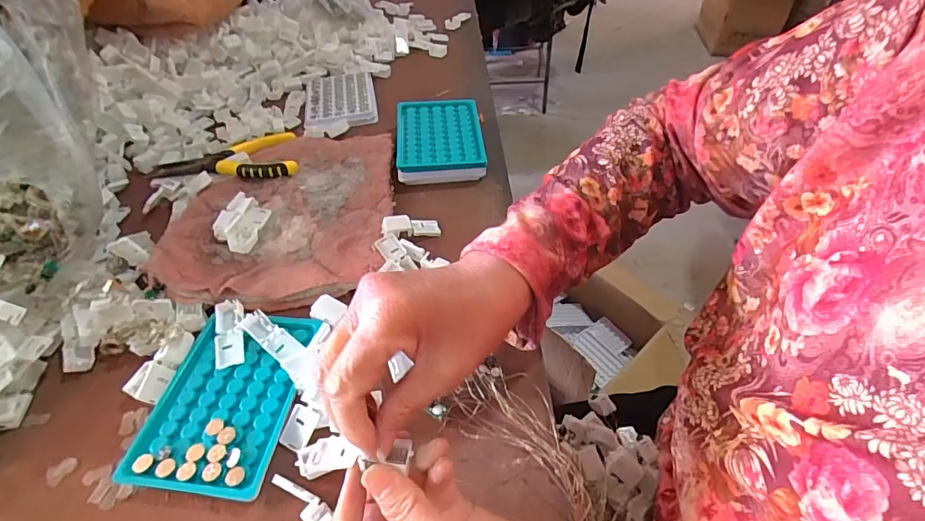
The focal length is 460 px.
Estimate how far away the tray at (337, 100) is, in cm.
62.7
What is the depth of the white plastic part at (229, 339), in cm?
35.9
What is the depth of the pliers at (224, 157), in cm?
51.3
